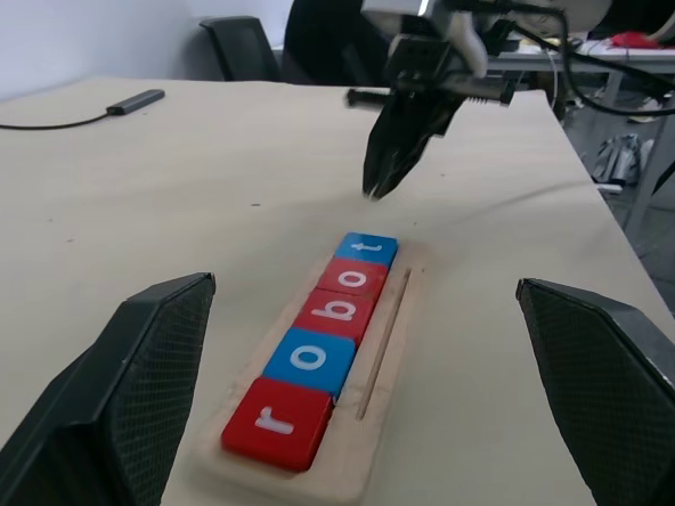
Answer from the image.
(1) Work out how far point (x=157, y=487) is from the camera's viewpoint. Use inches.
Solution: About 2.8 inches from the camera.
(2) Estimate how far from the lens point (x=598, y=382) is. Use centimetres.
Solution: Roughly 7.3 centimetres from the viewpoint.
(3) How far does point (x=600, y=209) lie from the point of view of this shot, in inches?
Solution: 12.8 inches or so.
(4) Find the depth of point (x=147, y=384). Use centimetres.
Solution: Looks like 6.7 centimetres.
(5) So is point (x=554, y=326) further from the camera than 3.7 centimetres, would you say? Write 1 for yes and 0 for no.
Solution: 1
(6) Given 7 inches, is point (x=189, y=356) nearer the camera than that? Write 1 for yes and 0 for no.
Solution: 1
